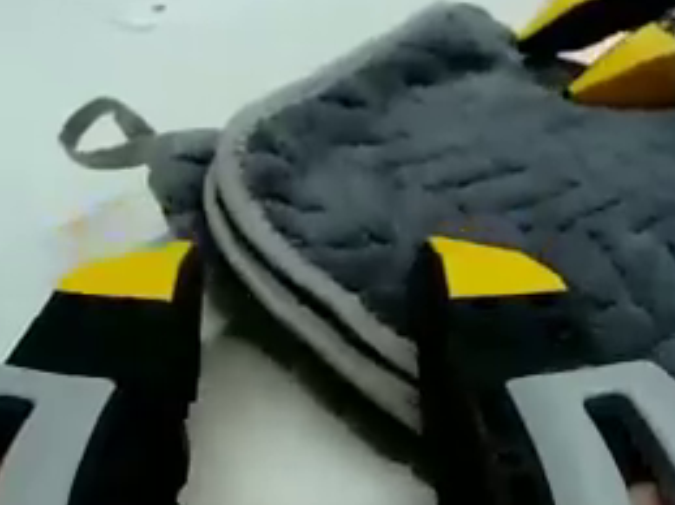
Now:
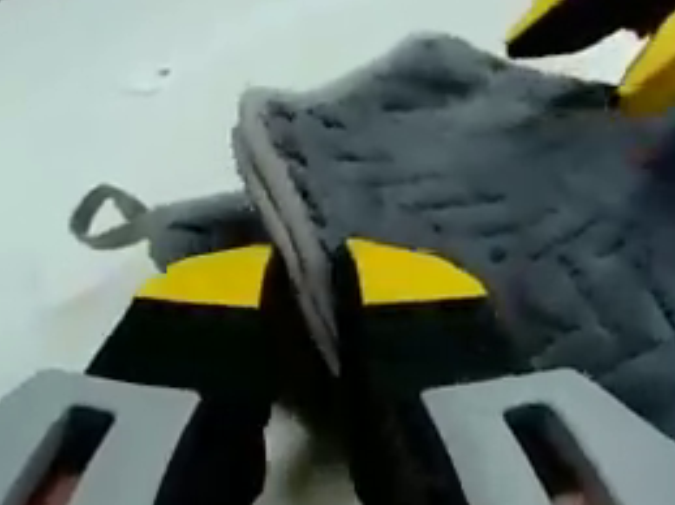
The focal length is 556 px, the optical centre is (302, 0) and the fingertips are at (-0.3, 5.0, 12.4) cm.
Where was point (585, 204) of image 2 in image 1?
[606, 181]
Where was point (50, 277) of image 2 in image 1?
[36, 201]
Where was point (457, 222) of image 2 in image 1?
[482, 198]
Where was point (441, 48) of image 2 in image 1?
[464, 19]
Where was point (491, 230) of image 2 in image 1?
[516, 203]
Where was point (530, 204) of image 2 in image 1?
[552, 176]
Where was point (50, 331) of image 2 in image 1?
[35, 257]
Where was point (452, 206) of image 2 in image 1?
[476, 182]
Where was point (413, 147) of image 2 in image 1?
[433, 125]
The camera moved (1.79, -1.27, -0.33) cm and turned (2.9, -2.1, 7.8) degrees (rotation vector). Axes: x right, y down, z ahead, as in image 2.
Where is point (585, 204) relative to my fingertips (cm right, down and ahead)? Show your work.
Match in image 1: (606, 181)
Lens distortion: too large to triangulate
Estimated depth: about 13.7 cm
Right of the camera: about 8.1 cm
Down from the camera: about 5.9 cm
From the fingertips = (right, down, depth) - fingertips = (8.1, 5.9, 13.7) - (-0.3, 5.0, 12.4) = (8.4, 0.9, 1.3) cm
Between the fingers? no
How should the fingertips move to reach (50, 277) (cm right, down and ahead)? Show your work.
Match in image 1: (36, 201)
Lens distortion: too large to triangulate
Estimated depth: about 18.5 cm
Right of the camera: about -10.0 cm
Down from the camera: about 11.1 cm
From the fingertips = (right, down, depth) - fingertips = (-10.0, 11.1, 18.5) - (-0.3, 5.0, 12.4) = (-9.7, 6.1, 6.1) cm
Between the fingers? no
